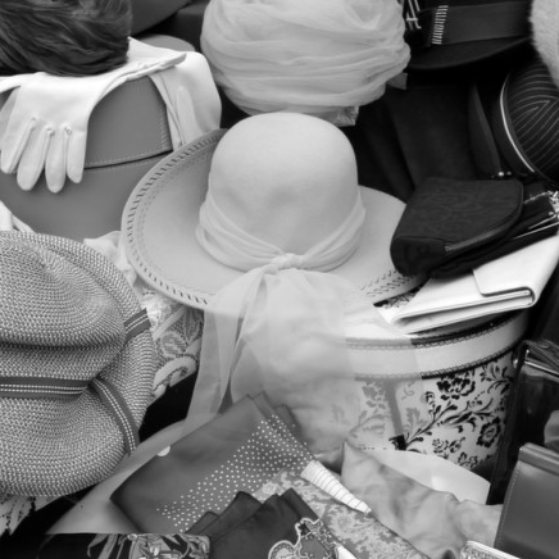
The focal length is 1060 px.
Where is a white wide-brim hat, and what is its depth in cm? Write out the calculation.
Position in the image: (201, 272)
Edges: (123, 219), (419, 277)
Size in the image = √((419 − 123)² + (277 − 219)²) = 302 px
Real size ≈ 34.5 cm
Depth = focal length × real size ÷ size in the image = 1060 × 34.5 ÷ 302 = 121.1 cm
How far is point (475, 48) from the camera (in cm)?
132.3
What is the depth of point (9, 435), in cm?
85.0
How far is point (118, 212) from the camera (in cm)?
122.7
